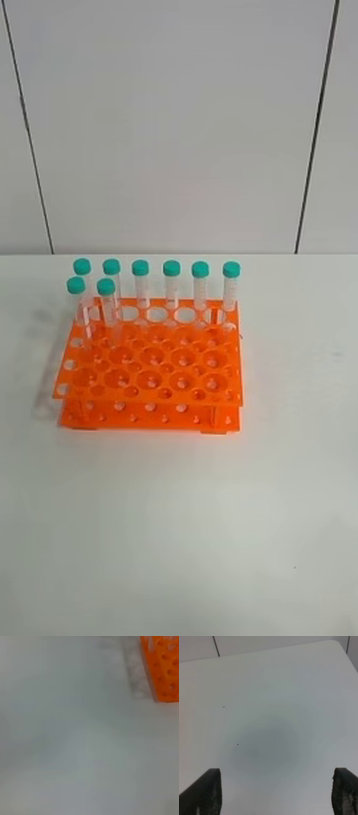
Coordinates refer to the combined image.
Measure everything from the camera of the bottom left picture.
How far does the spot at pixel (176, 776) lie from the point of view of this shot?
~0.351 m
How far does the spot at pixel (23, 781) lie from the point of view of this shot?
~0.343 m
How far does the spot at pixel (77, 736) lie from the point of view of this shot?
~0.383 m
